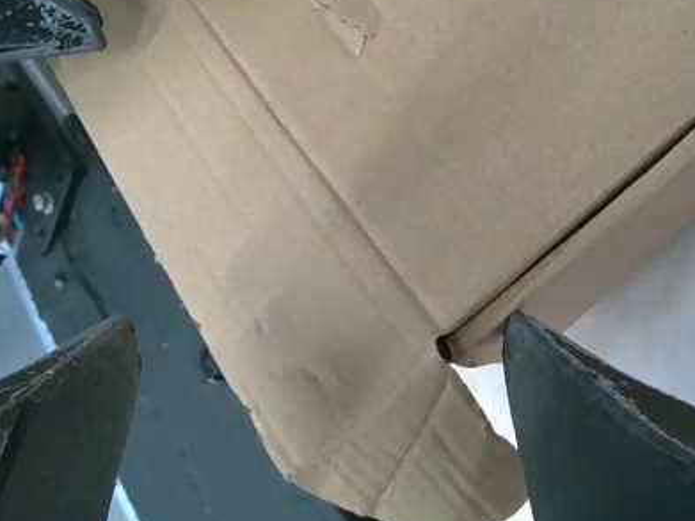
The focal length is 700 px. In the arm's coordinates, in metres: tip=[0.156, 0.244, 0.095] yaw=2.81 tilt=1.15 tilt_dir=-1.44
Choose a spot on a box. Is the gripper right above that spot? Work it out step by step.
Box: pixel (429, 73)
Spot straight below the gripper: (346, 328)
Offset right in the image ≈ 0.015 m
Offset up in the image ≈ 0.057 m
Image right, in the arm's axes = (cos(yaw), sin(yaw)) = (cos(2.81), sin(2.81)) = (-0.946, 0.326)
Image up, in the arm's axes = (-sin(yaw), cos(yaw)) = (-0.326, -0.946)
Move = offset right × image right + offset up × image up = 0.015 × (-0.946, 0.326) + 0.057 × (-0.326, -0.946) = (-0.033, -0.049) m
Goal = tip + move = (0.156, 0.244) + (-0.033, -0.049) = (0.123, 0.195) m
Length of the move = √((-0.033)² + (-0.049)²) = 0.059 m
Lined up (within 0.02 m)? 0.059 ≥ 0.02, so no
